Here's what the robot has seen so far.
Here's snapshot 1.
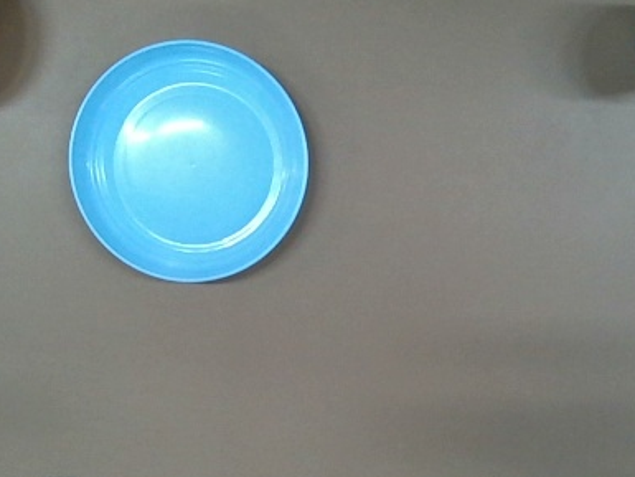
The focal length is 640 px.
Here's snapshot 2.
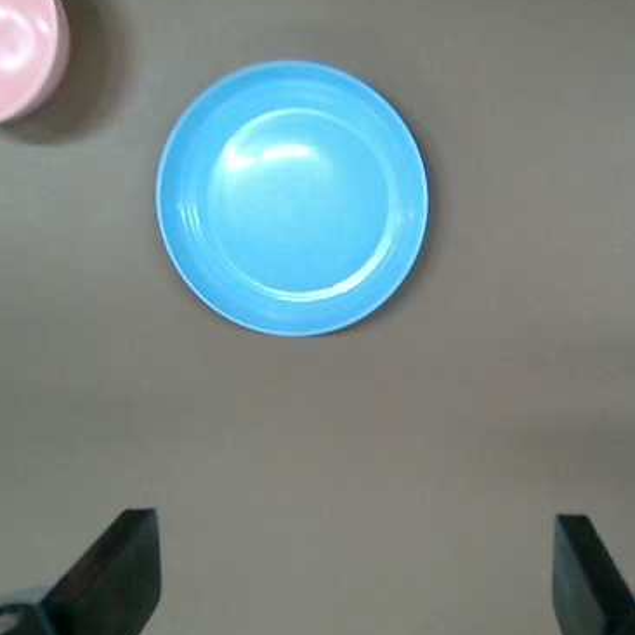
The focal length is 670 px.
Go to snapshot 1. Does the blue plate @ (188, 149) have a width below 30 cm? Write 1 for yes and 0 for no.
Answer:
1
